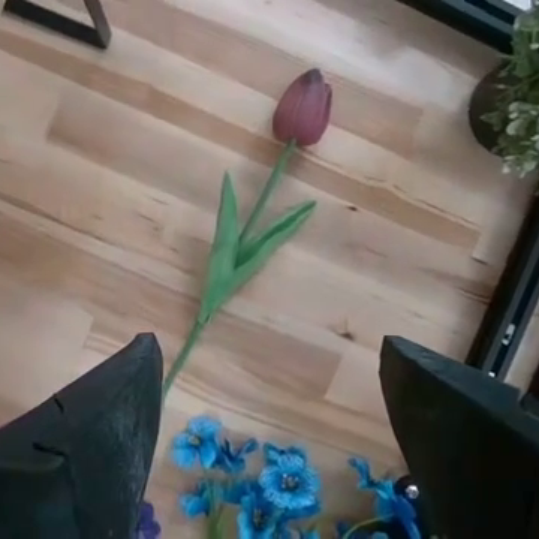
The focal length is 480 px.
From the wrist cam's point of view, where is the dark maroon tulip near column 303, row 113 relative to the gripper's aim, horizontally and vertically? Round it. 0.03 m to the right and 0.04 m up
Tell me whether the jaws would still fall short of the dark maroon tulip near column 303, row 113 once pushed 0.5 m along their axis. no
